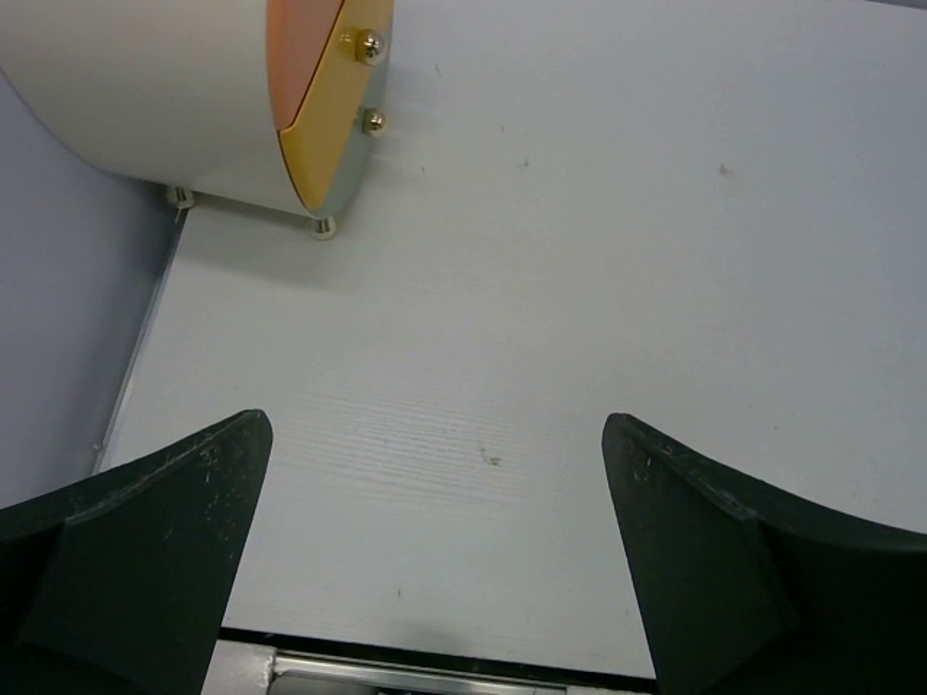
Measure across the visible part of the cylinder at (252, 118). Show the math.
True size ≈ 22.5 cm
Endpoints: (38, 118), (384, 118)
Size in the image = 384 - 38 = 346 px
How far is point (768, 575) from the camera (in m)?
0.07
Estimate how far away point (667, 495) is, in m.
0.10
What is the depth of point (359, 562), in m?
0.40
